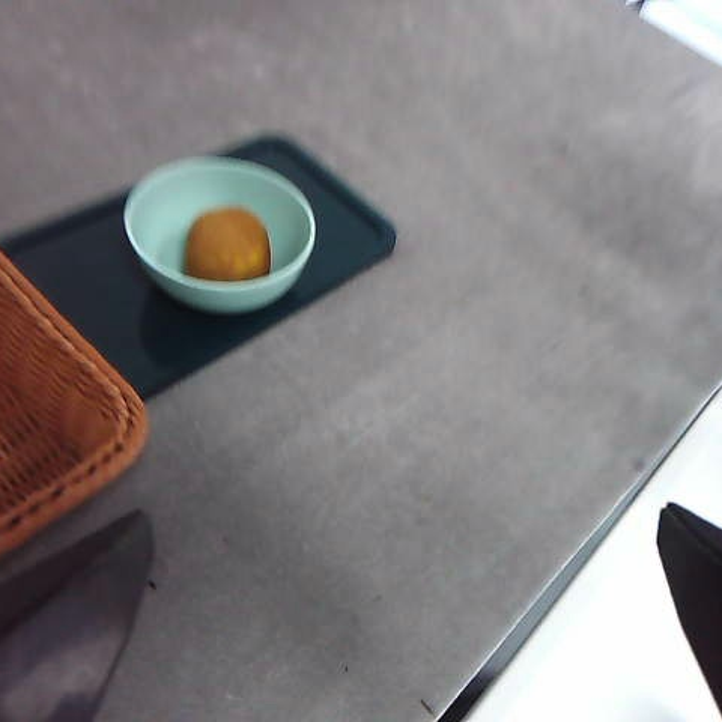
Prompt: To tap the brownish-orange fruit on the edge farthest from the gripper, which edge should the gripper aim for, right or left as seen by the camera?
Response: left

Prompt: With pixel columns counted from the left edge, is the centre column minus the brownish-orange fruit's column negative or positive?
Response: positive

